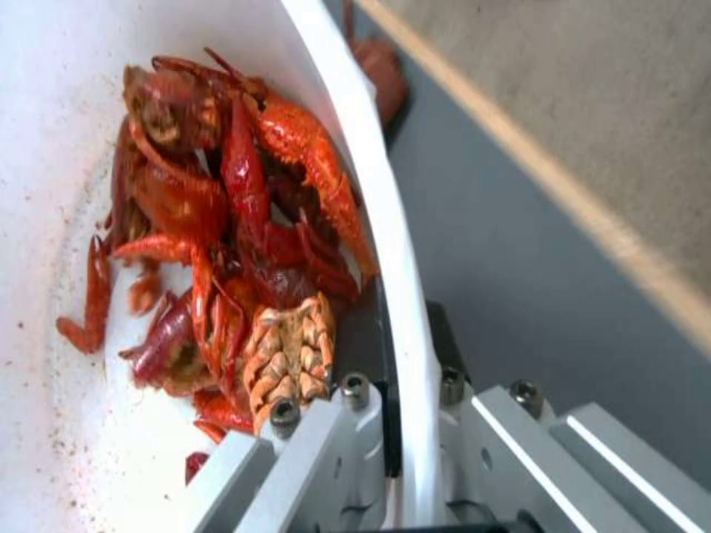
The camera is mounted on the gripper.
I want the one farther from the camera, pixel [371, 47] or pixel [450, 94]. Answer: Pixel [371, 47].
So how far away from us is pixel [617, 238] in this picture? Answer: 18.6 cm.
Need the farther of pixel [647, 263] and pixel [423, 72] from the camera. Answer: Pixel [423, 72].
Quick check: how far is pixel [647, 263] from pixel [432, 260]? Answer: 12.8 cm.
